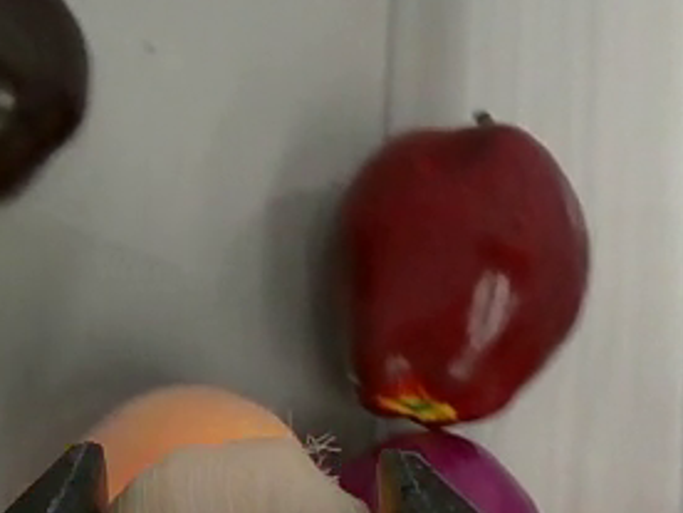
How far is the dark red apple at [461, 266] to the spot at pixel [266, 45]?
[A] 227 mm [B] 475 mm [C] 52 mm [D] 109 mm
[D] 109 mm

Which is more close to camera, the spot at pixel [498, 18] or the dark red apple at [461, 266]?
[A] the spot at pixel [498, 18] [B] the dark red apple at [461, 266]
[B] the dark red apple at [461, 266]

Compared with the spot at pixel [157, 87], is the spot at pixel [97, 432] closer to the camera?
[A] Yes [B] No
[A] Yes

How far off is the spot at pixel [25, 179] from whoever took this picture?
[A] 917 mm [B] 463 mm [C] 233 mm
[C] 233 mm

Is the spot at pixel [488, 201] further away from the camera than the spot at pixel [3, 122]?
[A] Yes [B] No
[A] Yes

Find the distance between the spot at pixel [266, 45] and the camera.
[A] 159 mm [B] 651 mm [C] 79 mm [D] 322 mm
[D] 322 mm

